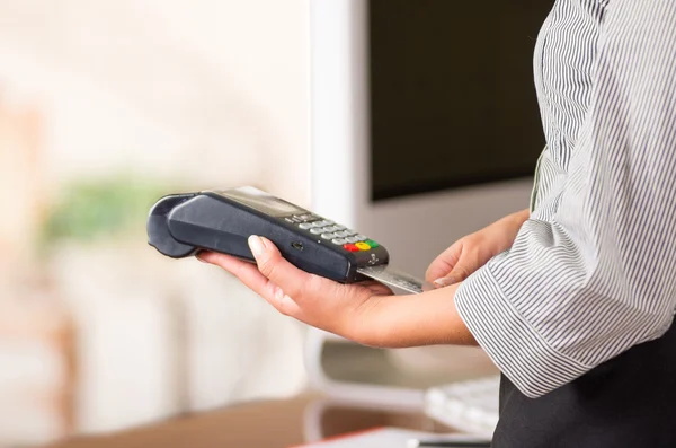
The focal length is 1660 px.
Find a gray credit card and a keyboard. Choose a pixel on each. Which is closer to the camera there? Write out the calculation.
Gray credit card: pixel (396, 279), depth ≈ 126.1 cm
Keyboard: pixel (465, 404), depth ≈ 186.0 cm
Depths: 126.1 < 186.0
Closer: gray credit card
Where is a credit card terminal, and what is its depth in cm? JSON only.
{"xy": [260, 220], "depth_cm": 128.7}
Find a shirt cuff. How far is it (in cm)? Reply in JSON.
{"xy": [512, 337], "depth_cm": 116.7}
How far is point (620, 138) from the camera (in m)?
1.131
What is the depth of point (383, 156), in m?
1.899
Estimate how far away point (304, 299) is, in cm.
126.0
